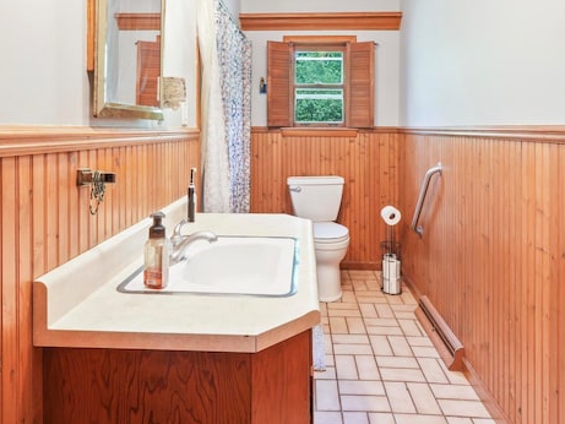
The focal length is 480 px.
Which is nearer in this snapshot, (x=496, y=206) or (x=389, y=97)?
(x=496, y=206)

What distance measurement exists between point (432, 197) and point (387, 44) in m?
1.65

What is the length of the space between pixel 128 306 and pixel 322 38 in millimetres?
3438

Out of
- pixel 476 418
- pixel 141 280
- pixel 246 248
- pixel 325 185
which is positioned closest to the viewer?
pixel 141 280

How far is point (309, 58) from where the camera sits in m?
4.10

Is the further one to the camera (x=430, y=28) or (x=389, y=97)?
(x=389, y=97)

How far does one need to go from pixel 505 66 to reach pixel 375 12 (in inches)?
90.4

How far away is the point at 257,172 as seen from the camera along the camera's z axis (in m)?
4.11

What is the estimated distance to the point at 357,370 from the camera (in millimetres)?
2451

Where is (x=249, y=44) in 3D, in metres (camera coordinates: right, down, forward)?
(-0.27, -1.35, 3.79)

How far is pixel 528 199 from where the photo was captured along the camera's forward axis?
1.72 meters

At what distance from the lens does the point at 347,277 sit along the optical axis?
157 inches

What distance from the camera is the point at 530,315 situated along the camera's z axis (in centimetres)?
174

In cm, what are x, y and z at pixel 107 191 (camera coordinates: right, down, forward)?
(-48, -6, 131)

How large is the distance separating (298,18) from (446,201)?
2153mm

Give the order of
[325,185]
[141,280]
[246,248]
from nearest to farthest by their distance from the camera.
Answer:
1. [141,280]
2. [246,248]
3. [325,185]

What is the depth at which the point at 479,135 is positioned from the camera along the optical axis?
2.18 metres

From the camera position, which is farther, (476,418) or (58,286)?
(476,418)

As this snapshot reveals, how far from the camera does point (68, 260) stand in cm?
110

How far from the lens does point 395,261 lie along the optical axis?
360cm

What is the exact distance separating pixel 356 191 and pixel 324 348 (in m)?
1.74

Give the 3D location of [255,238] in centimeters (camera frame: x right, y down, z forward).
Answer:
(-10, 10, 180)

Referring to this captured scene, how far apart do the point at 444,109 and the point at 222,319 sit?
226cm
